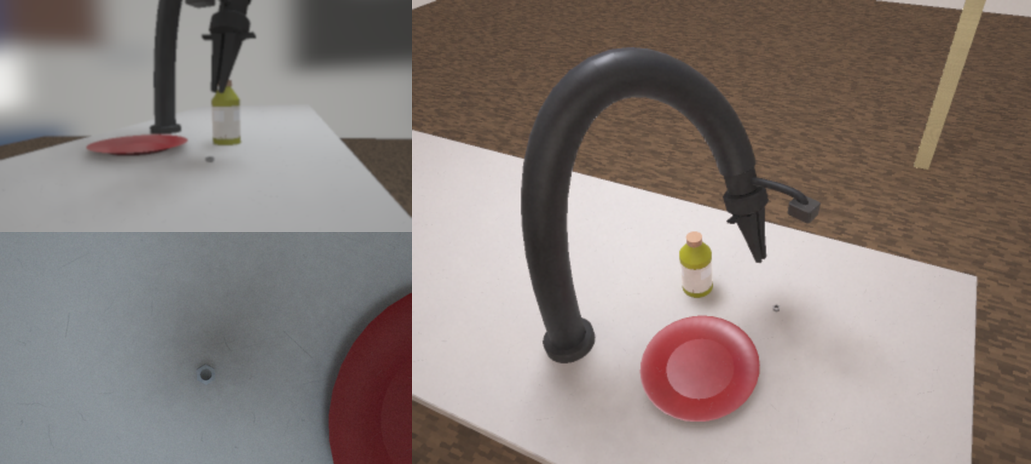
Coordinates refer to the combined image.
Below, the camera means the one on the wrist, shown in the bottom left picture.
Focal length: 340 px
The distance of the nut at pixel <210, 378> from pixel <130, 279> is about 92 millimeters.
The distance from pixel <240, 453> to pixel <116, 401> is 99 millimeters.
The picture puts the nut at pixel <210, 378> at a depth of 240 millimeters.
